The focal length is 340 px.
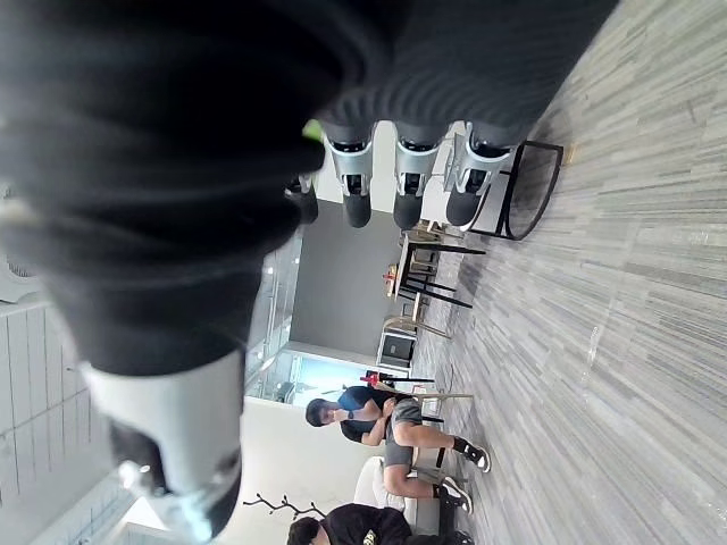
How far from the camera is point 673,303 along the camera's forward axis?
3.023ft

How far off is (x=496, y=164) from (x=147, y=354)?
0.12 metres

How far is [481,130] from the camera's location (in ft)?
0.30

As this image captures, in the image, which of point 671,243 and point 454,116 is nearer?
point 454,116

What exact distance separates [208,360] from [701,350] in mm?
1153

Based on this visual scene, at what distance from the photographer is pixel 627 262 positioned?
43.94 inches

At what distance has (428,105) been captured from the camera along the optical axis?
0.07 m

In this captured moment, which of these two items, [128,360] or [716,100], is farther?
[716,100]

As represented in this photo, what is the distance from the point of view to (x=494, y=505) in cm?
172.3

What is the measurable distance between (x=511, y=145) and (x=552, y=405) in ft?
5.17

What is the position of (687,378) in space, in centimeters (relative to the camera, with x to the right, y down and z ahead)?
(82.4, 22.9, 83.9)

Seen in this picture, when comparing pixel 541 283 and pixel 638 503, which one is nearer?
pixel 638 503

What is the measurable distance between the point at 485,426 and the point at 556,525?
78.0 cm

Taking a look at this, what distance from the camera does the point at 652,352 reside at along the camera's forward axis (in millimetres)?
958

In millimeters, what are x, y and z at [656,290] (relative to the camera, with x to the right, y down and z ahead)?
(868, 13, 985)

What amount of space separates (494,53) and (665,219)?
4.234 ft

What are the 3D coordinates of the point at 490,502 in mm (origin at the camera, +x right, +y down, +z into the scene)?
(705, 1116, 1776)

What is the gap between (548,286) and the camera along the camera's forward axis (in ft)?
5.24

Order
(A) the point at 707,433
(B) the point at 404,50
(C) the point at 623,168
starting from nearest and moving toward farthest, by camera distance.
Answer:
(B) the point at 404,50 → (A) the point at 707,433 → (C) the point at 623,168

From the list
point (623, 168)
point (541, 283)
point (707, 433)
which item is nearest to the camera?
point (707, 433)

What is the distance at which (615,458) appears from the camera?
1023 mm

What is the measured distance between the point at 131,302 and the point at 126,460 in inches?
1.92

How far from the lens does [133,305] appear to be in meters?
0.06
